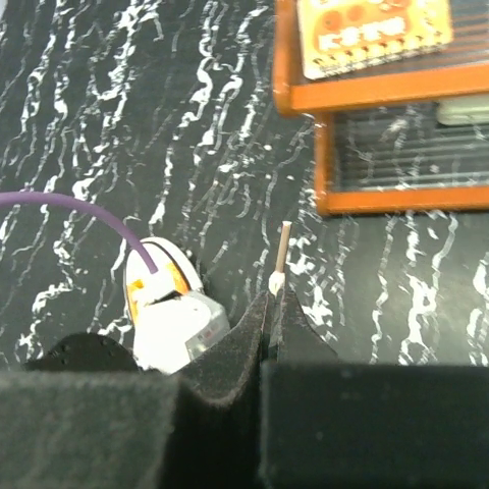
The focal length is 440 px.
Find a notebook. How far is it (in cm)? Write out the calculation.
Pixel: (359, 33)
Edges: (301, 39), (451, 39)
Span in pixels = 451 - 301 = 150 px
True span ≈ 11.0 cm
Depth = focal length × true span / span in pixels = 440 × 11.0 / 150 = 32.3 cm
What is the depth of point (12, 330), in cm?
56.1
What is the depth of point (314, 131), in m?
0.50
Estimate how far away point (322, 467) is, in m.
0.03
